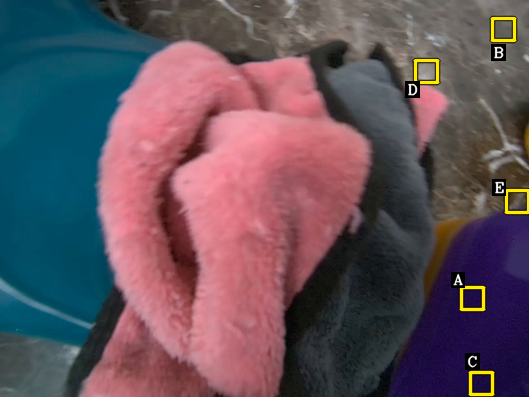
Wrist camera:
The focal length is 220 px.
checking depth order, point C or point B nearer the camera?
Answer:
point C
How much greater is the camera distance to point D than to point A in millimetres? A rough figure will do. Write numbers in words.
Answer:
sixty-one millimetres
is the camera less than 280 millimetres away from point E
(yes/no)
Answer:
yes
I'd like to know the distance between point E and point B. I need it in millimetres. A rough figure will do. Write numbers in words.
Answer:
one hundred thirty-two millimetres
